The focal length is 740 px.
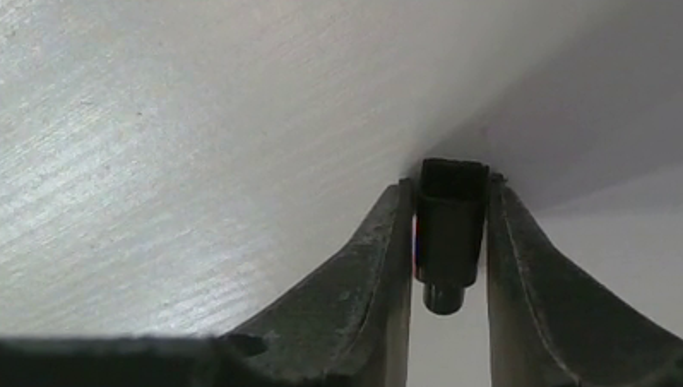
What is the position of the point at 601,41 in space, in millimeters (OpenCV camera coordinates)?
(45, -26, 121)

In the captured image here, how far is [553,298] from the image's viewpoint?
8.7cm

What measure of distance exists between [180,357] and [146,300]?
0.16 m

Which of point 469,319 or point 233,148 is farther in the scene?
point 469,319

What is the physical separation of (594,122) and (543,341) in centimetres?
7.0

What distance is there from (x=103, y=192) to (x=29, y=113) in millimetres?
22

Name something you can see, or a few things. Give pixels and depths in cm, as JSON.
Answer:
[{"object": "short black pen cap", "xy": [451, 211], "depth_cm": 14.0}]

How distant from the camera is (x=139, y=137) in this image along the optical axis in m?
0.16

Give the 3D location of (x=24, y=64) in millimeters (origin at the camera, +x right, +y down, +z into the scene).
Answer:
(-59, -25, 149)

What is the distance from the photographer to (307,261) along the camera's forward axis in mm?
170

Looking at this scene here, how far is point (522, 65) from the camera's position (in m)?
0.13

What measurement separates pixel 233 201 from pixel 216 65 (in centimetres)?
3.3

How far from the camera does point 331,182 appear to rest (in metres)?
0.15

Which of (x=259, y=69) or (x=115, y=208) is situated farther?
(x=115, y=208)

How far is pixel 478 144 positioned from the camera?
140mm

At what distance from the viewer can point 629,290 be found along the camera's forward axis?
157mm

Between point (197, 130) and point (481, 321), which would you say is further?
point (481, 321)

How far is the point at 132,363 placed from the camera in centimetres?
3.7
